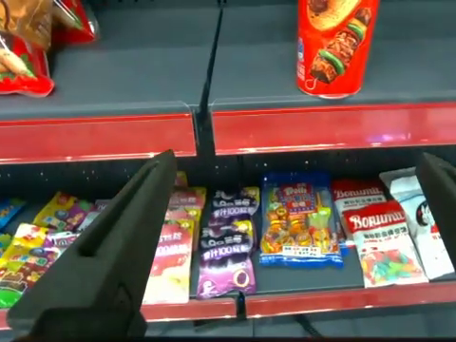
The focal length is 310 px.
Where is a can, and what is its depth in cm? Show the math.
Location: (335, 20)
Edges: (297, 49), (369, 49)
Size in the image = 369 − 297 = 72 px
Physical size ≈ 6.0 cm
Distance from the camera = focal length × physical size / size in the image = 310 × 6.0 / 72 = 25.8 cm
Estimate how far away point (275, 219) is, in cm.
64.5
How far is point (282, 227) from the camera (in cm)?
63.5
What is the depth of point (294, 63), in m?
0.339
